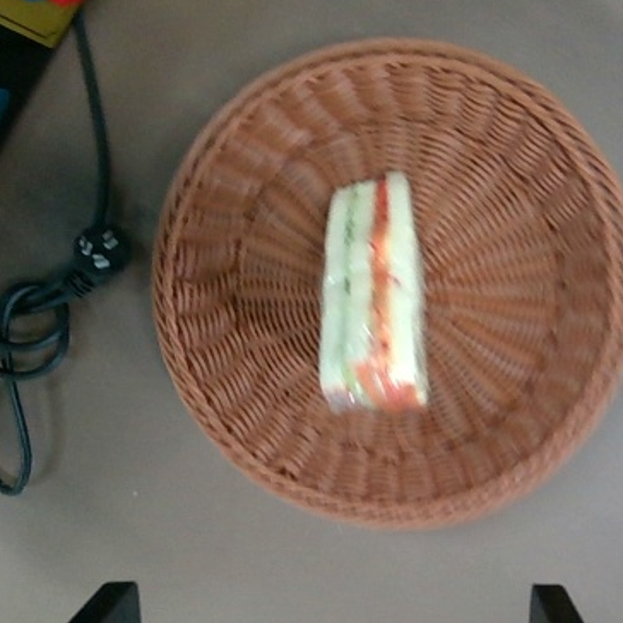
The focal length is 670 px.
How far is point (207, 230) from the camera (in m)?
0.421
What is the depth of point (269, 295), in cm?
44.6
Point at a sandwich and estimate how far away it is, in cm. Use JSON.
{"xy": [373, 295], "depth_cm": 35.3}
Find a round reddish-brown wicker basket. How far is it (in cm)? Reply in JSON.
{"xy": [558, 168], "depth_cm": 38.6}
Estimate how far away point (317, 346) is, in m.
0.452
